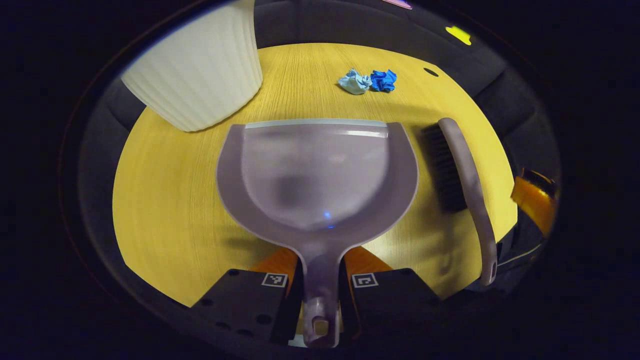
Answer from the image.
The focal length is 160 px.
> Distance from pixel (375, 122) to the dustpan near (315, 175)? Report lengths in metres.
0.105 metres
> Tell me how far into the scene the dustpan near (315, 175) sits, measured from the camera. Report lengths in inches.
6.5 inches
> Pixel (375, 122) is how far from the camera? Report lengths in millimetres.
174 millimetres
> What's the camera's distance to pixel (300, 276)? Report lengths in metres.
0.092 metres
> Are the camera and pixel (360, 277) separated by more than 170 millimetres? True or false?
False
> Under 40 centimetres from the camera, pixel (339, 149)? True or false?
True
